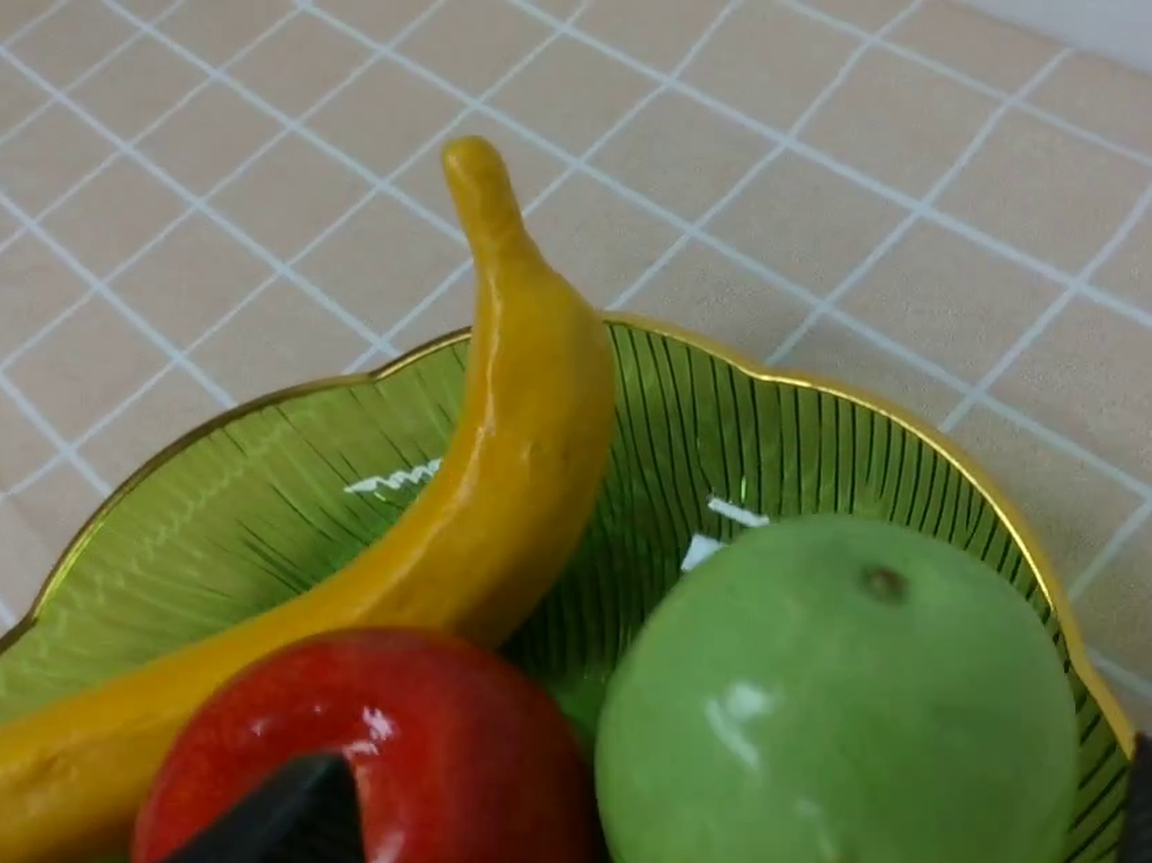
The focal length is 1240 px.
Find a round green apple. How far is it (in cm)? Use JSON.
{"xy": [833, 754], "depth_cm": 17.9}
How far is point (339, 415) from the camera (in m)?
0.310
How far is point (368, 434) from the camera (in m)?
0.310
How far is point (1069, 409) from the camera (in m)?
0.312
